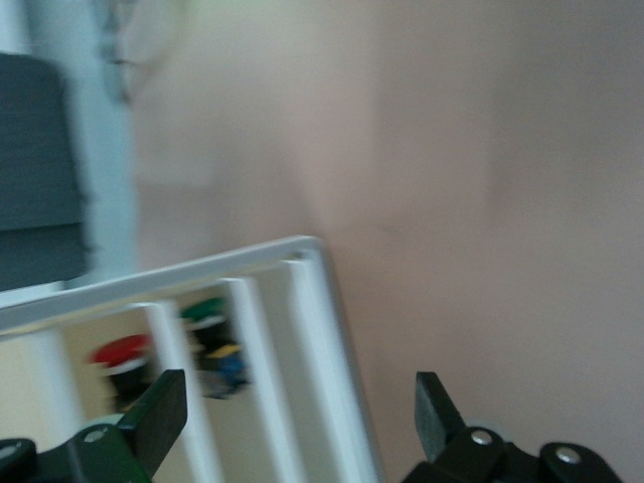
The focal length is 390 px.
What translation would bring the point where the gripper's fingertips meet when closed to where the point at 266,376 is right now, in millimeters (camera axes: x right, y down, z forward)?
(-36, 42, 144)

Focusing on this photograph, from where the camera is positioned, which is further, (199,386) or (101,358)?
(199,386)

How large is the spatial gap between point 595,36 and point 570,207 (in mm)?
92

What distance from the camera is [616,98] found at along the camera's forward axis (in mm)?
206

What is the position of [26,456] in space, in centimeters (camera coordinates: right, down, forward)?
(-7.4, 5.2, 9.6)

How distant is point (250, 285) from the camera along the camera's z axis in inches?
12.19

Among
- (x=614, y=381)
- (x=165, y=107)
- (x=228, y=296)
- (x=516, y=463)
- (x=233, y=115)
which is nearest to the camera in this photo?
(x=516, y=463)

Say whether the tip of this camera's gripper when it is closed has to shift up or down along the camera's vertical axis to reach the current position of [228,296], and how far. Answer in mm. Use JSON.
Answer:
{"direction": "up", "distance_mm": 22}

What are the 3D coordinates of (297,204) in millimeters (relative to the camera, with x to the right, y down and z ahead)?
(-27, -40, 381)

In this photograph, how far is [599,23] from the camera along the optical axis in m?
0.207

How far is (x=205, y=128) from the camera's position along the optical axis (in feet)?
1.526

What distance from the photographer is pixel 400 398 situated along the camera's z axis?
33.4 cm

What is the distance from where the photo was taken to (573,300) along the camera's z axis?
0.772 ft

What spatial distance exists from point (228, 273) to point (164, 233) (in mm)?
325

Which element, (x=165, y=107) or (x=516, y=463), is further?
(x=165, y=107)

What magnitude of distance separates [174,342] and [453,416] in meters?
0.195

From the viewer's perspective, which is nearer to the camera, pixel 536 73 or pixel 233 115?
pixel 536 73

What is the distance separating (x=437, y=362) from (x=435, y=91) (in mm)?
203

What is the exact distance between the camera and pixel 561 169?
0.749 feet

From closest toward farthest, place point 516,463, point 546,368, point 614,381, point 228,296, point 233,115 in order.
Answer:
point 516,463 < point 614,381 < point 546,368 < point 228,296 < point 233,115

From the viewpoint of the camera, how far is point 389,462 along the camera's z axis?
355 millimetres

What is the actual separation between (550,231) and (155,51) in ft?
1.714

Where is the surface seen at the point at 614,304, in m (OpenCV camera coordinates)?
(0.166, 0.034, 0.221)

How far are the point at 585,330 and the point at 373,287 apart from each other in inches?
6.09

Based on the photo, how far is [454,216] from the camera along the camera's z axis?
0.277 meters

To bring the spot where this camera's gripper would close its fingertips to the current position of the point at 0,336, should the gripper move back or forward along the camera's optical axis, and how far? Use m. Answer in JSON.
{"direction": "forward", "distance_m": 0.034}

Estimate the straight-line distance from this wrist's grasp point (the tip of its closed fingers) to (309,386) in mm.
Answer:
226
